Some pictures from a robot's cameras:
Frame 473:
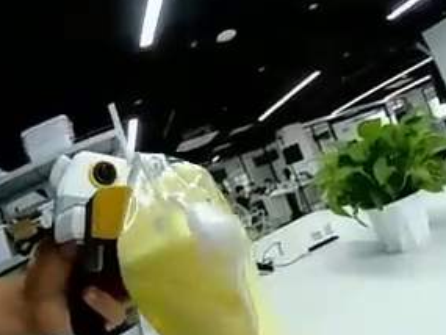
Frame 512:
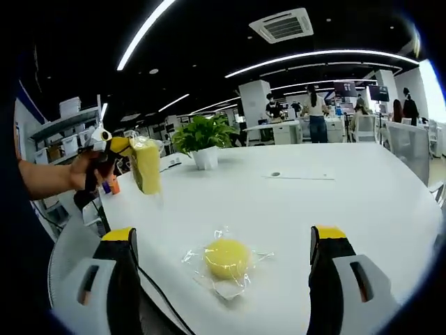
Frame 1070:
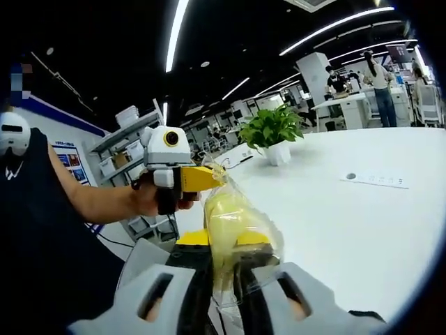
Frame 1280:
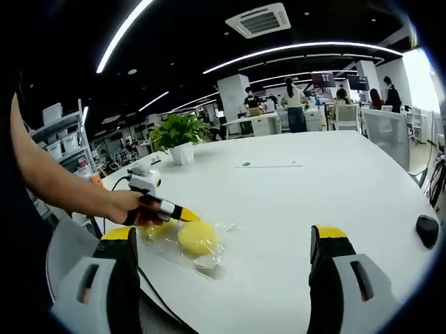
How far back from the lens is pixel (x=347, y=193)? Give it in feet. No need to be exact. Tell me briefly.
Estimated at 1 foot.
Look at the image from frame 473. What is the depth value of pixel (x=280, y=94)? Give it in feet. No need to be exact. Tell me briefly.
Pixel (x=280, y=94) sits about 18 feet away.
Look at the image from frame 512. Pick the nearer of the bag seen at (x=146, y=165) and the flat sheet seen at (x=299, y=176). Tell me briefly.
The nearer one is the bag.
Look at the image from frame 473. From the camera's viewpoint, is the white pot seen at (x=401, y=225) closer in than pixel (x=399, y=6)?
yep
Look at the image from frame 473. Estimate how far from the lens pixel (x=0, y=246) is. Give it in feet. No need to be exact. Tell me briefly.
6 feet.
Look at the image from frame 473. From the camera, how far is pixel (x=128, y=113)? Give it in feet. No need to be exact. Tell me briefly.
Around 14 feet.
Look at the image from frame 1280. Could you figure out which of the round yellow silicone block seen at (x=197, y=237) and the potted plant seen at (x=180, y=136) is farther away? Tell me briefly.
It's the potted plant.
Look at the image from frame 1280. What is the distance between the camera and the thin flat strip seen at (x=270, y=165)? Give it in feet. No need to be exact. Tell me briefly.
I'd estimate 2 feet.
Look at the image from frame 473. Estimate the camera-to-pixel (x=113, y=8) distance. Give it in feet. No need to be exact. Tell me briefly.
8 feet.
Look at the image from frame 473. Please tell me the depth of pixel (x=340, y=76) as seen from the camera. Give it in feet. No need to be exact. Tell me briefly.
Roughly 18 feet from the viewpoint.
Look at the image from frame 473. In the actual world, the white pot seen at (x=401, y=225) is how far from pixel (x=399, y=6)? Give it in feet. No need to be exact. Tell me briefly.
The distance is about 14 feet.
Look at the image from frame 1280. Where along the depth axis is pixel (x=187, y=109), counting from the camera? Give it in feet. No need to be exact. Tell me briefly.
Depth: 18 feet.
